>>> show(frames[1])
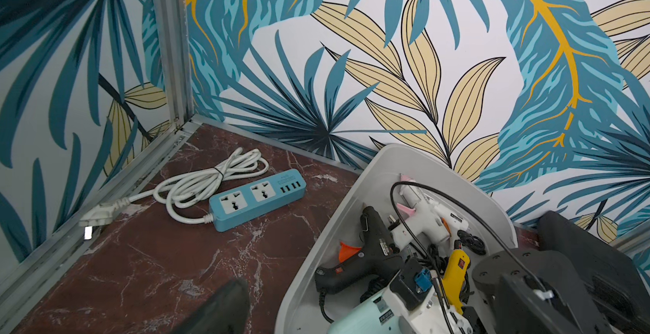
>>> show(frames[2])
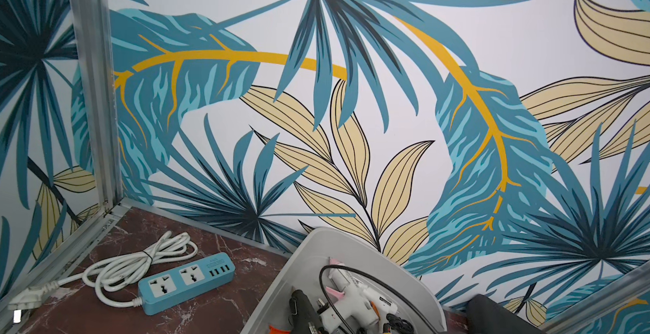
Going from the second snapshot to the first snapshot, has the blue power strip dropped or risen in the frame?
risen

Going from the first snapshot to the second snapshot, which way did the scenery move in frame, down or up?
down

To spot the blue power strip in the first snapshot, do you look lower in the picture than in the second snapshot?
no

